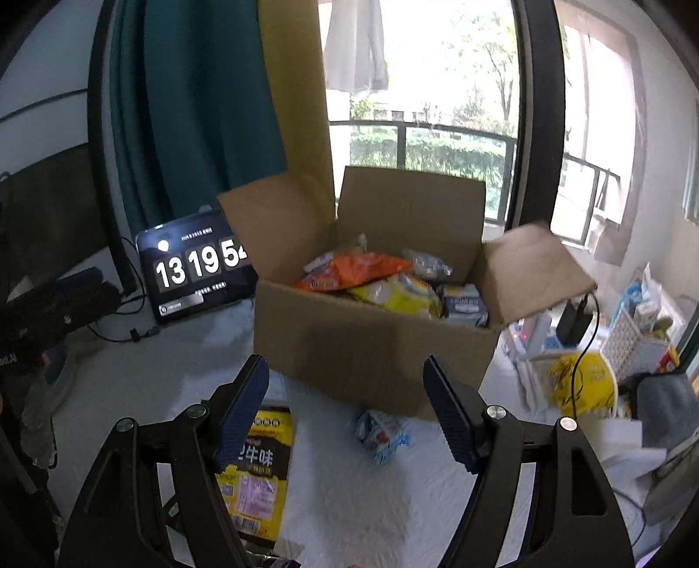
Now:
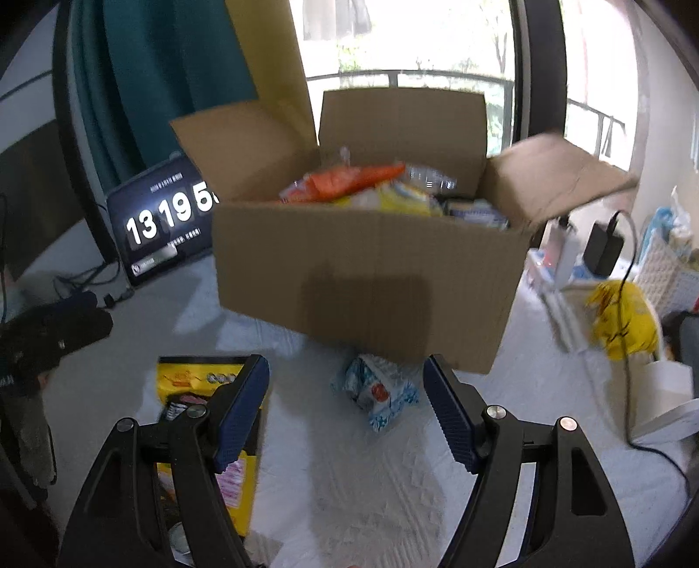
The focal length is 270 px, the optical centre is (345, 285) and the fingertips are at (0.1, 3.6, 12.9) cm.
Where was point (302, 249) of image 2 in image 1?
[330, 330]
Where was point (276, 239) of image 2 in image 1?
[310, 320]
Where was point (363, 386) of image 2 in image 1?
[370, 433]
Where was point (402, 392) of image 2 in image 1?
[397, 438]
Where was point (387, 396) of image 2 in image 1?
[387, 440]
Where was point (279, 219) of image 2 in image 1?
[311, 305]
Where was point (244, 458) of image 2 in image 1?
[276, 482]
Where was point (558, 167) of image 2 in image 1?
[536, 267]
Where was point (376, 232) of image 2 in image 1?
[385, 323]
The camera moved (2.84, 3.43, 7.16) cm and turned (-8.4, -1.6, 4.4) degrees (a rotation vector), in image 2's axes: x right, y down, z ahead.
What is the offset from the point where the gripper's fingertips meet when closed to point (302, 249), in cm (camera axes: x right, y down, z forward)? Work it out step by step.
Same point in image 1: (330, 330)
Lens distortion: small
Corrected for the turn = (330, 330) rotated by (8.4, 1.6, -4.4) degrees = (340, 291)
Shift in y = 291 - 249 = 42 px
Pixels from centre = 291 - 285 = 6 px
Depth = (focal length × move down - pixels from centre × move ahead) / shift = (270 × 3.43 - 6 × 7.16) / 42 = (926.1 - 42.96) / 42 = 883.14 / 42 = 21.0 cm
Right of the camera = (x - centre x) × depth / focal length = (302 - 345) × 21.0 / 270 = -3.3 cm
Down from the camera = (y - centre y) × depth / focal length = (249 - 285) × 21.0 / 270 = -2.8 cm
Offset = (right, down, depth) - fingertips = (-3.3, -2.8, 21.0) - (0.1, 3.6, 12.9) = (-3.4, -6.4, 8.1) cm
Would the fingertips close on that exact spot? no
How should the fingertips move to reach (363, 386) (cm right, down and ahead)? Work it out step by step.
Same point in image 1: (370, 433)
Lens distortion: too large to triangulate
Depth ≈ 18.7 cm
Right of the camera ≈ 1.4 cm
Down from the camera ≈ 7.3 cm
Offset = (right, down, depth) - fingertips = (1.4, 7.3, 18.7) - (0.1, 3.6, 12.9) = (1.3, 3.7, 5.8) cm
Would the fingertips close on that exact spot? no
